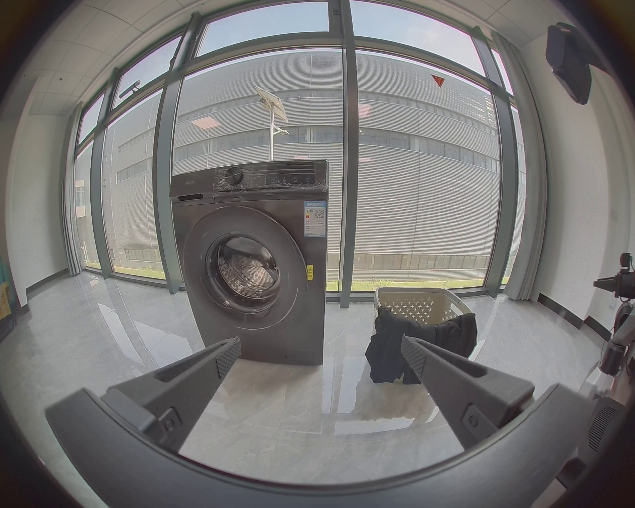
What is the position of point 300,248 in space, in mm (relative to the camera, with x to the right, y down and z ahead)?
(-52, -18, 543)

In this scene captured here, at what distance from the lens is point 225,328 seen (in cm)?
64.8

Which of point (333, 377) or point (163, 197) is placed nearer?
point (333, 377)

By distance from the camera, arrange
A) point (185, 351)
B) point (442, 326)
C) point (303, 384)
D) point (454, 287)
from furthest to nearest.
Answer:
point (454, 287) → point (185, 351) → point (303, 384) → point (442, 326)

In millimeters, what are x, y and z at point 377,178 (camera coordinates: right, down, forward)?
(413, -518, 1084)

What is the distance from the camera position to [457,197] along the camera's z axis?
1084mm

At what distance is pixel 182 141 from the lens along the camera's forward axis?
1.025 meters

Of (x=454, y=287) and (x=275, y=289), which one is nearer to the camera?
(x=275, y=289)

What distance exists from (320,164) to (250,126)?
37.82 inches

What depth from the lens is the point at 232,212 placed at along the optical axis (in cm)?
49.9

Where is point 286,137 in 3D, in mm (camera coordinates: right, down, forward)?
(-211, -793, 1023)

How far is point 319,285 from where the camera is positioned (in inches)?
22.77

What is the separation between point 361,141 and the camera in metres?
1.013

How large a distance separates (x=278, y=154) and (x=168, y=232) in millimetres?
1104

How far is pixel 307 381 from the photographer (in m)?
0.624

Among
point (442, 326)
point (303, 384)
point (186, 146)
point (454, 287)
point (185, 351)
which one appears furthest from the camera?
point (454, 287)

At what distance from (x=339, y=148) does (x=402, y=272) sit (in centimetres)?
103.3

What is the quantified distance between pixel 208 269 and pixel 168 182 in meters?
1.166

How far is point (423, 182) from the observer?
107.2cm

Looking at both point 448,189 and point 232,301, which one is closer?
point 232,301

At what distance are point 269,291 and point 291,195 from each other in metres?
0.353

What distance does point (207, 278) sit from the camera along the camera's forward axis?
23.07 inches

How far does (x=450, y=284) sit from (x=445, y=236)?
46.9 centimetres
